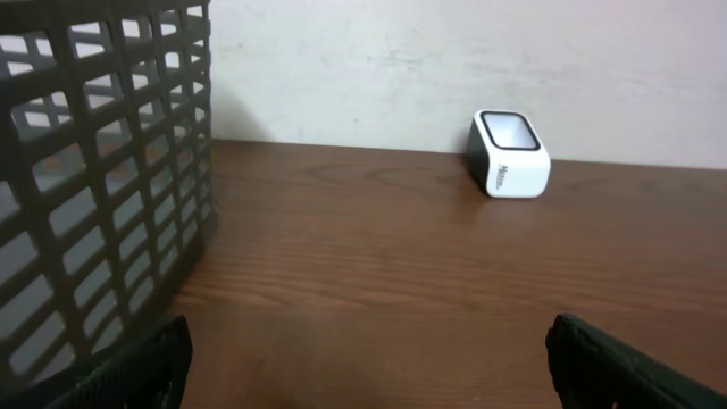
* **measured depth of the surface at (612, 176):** 606 mm.
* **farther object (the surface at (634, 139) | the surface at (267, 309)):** The surface at (634, 139).
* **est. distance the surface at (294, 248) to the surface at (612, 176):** 540 mm.
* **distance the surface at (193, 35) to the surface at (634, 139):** 694 mm.
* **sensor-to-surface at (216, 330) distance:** 289 mm.
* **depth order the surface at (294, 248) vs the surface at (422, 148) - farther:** The surface at (422, 148).
